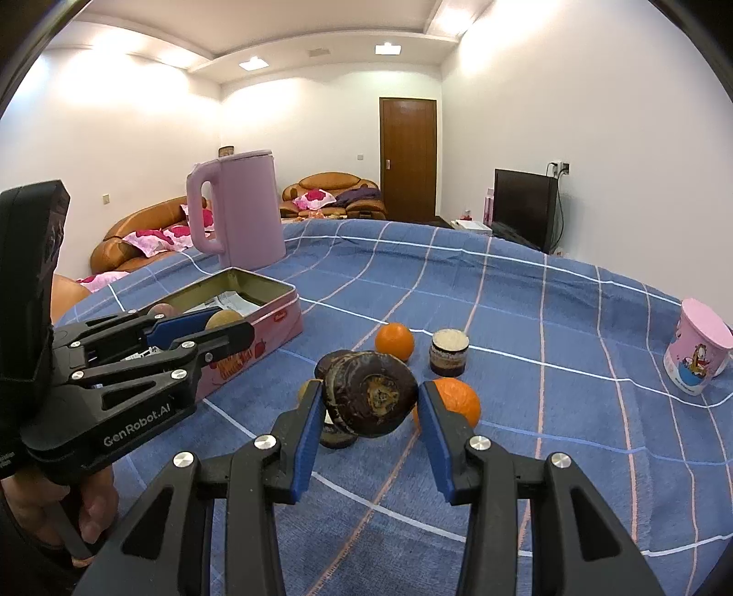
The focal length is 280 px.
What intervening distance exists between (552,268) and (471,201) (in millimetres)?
2960

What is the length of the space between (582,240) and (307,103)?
13.686 feet

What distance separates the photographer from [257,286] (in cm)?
33.7

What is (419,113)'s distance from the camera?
3485 mm

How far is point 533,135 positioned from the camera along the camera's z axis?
1.42m

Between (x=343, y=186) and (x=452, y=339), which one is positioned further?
(x=343, y=186)

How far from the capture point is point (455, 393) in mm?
173

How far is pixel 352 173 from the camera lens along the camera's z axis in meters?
3.95

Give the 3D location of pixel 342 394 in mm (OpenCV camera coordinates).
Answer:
(-10, 30, 105)

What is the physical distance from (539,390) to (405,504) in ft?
0.50

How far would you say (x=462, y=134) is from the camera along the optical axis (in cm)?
280.4

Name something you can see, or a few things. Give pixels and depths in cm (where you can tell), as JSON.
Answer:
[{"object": "pink cup", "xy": [698, 346]}, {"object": "checked tablecloth", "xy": [549, 413], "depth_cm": 18.4}, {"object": "tin", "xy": [275, 317], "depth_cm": 26.2}, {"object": "dark brown wrinkled fruit", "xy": [370, 399], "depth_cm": 10.7}]

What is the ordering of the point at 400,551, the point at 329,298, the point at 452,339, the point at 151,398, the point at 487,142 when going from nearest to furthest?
the point at 151,398, the point at 400,551, the point at 452,339, the point at 329,298, the point at 487,142

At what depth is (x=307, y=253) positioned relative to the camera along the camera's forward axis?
51.7cm

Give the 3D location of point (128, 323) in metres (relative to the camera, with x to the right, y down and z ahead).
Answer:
(-0.149, 0.005, 0.126)

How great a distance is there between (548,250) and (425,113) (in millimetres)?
3475

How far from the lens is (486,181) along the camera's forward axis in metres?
2.38

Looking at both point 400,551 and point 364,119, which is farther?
point 364,119
